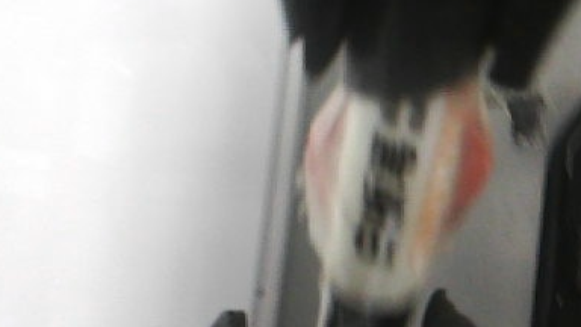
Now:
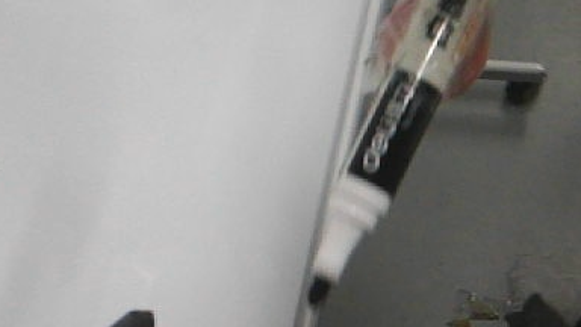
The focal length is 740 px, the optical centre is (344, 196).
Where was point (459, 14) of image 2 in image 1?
moved
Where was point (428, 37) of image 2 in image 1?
moved
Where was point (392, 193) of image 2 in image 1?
moved
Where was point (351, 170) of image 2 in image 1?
moved
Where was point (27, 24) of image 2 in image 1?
out of view
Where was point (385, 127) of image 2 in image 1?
moved
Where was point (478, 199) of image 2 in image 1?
out of view
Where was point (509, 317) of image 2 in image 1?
[510, 104]
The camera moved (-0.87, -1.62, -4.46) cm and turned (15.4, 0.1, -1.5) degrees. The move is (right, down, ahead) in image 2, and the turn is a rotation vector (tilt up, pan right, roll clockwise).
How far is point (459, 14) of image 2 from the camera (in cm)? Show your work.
Same point in image 1: it moved, so can't triangulate
Depth ≈ 18.1 cm
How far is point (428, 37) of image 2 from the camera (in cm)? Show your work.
Same point in image 1: it moved, so can't triangulate
Depth ≈ 17.8 cm
